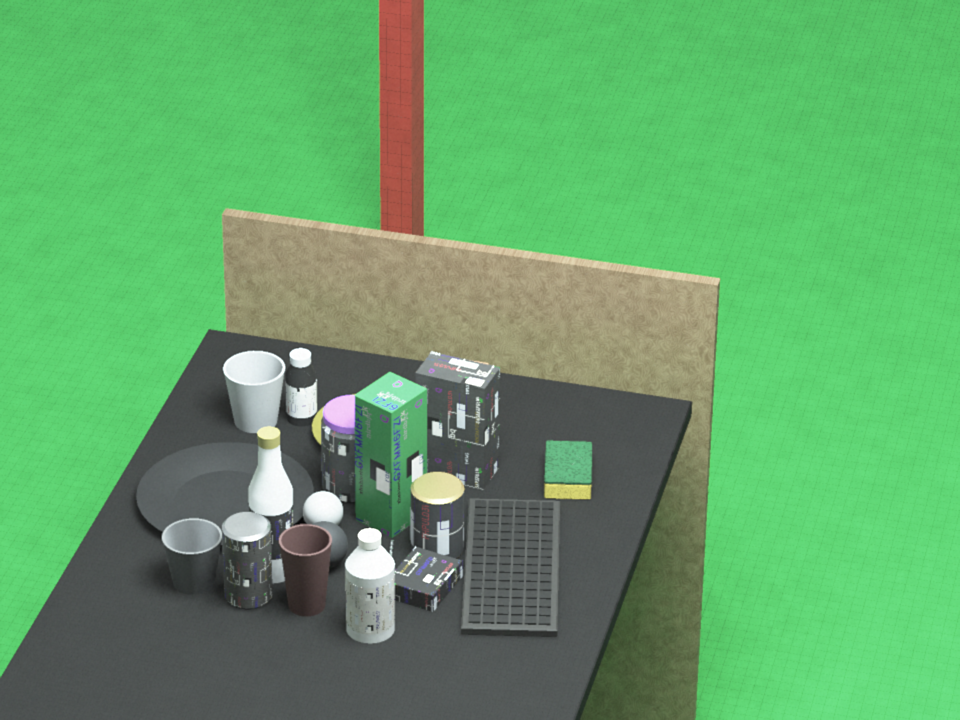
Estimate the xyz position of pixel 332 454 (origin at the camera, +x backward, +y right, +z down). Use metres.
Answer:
(-4.897, -0.208, 0.134)

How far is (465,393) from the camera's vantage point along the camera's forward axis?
4890mm

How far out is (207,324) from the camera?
22.523ft

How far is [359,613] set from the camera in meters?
4.644

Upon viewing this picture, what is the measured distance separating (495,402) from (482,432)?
50 mm

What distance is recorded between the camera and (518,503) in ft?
16.117

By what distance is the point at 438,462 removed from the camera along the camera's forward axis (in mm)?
4973

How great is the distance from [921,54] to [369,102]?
4.153 ft

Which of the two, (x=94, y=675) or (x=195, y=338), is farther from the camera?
(x=195, y=338)

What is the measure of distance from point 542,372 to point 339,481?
1.781ft

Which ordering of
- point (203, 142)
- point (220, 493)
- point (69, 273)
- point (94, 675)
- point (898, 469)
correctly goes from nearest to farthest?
1. point (94, 675)
2. point (220, 493)
3. point (898, 469)
4. point (69, 273)
5. point (203, 142)

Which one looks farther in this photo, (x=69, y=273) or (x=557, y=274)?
(x=69, y=273)

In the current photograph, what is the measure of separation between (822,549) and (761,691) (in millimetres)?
432

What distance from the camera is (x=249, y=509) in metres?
4.736

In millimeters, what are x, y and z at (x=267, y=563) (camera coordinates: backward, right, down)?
(-4701, -288, 276)

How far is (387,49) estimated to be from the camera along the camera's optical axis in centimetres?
664.8

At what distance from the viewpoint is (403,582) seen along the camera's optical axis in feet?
15.534
